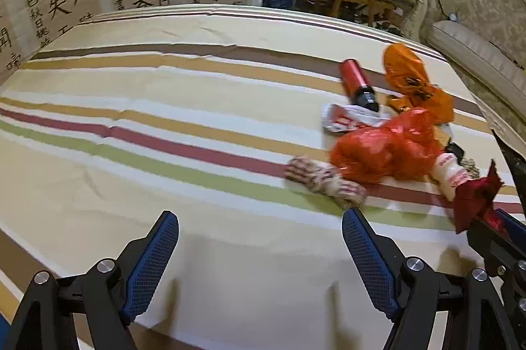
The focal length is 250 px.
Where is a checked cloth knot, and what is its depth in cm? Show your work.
Pixel: (324, 182)
Edges: (321, 194), (332, 166)
Apparent size = sqrt((332 - 321)**2 + (194 - 166)**2) = 30 px
Physical size ~ 1.9 cm
Distance from the camera = focal length * physical size / apparent size = 250 * 1.9 / 30 = 15.8 cm
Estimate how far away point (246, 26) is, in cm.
33.5
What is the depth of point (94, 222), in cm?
13.4
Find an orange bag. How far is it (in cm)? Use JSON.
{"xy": [413, 81], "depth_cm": 19.6}
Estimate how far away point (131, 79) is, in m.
0.239
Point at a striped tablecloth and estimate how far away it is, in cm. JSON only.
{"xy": [158, 103], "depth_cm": 21.2}
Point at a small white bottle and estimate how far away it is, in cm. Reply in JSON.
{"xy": [451, 177], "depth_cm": 14.4}
